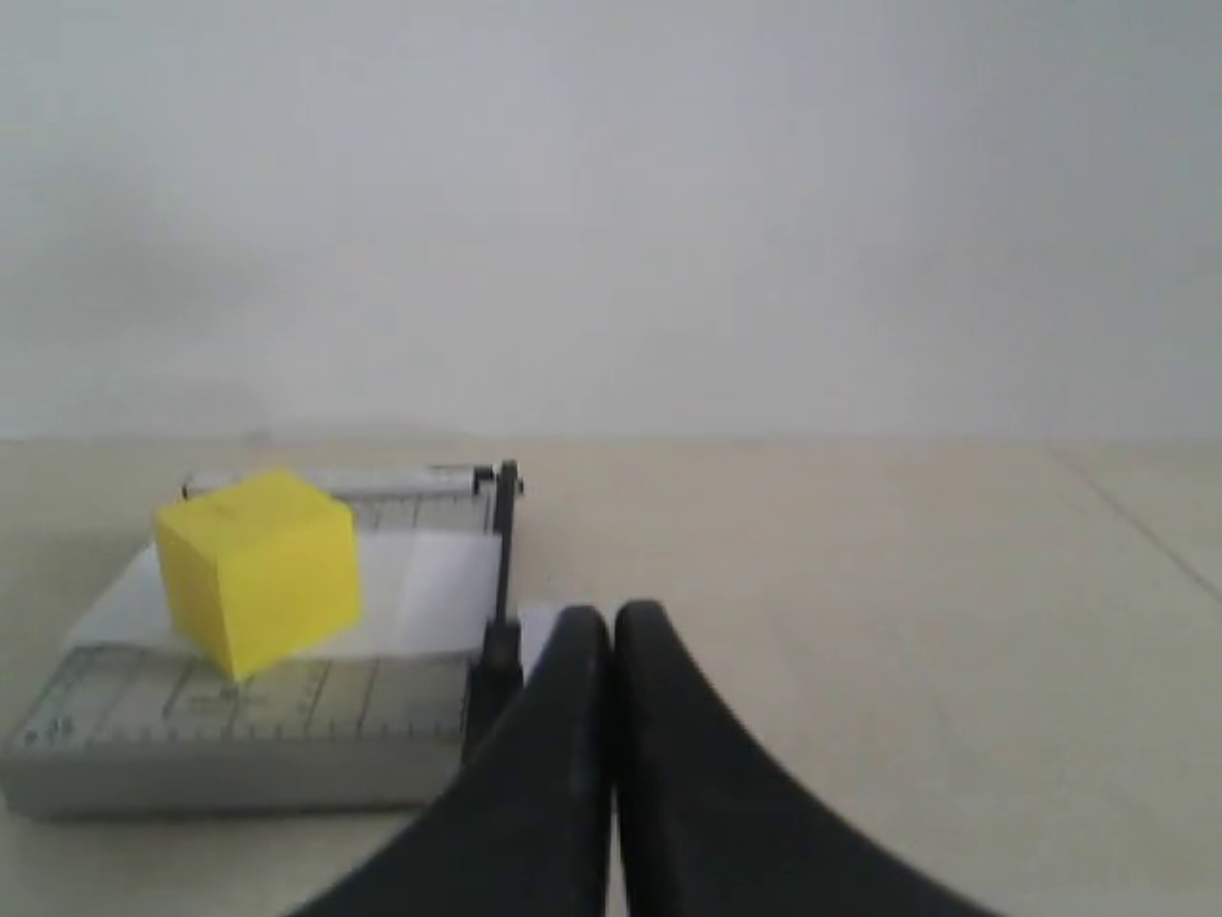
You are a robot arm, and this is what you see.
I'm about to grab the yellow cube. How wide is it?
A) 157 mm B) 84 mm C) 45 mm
B)
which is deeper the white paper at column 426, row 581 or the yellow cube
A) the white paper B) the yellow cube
A)
